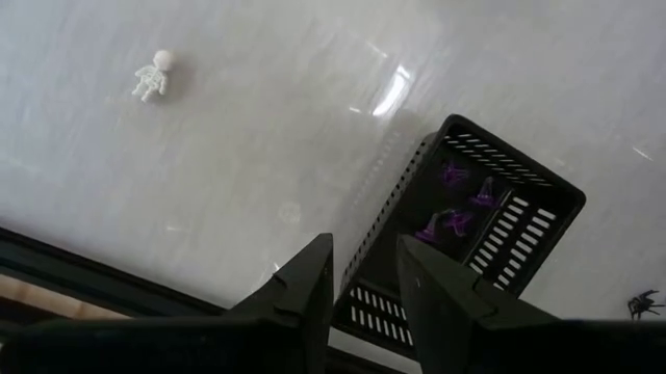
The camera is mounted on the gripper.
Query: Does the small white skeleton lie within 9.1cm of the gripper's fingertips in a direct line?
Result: Nope
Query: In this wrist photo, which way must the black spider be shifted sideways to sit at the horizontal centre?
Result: Left
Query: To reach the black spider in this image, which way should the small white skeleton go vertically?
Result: Down
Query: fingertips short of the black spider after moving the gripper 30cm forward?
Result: Nope
